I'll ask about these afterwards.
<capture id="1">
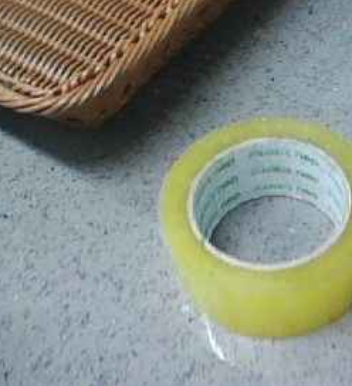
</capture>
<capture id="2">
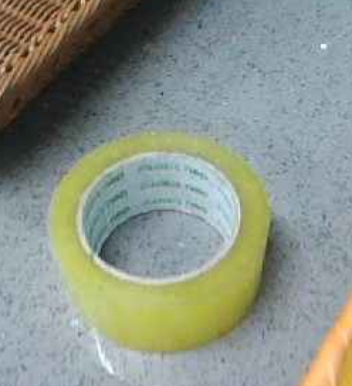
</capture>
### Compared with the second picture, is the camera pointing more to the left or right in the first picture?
Left.

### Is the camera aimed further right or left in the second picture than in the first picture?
Right.

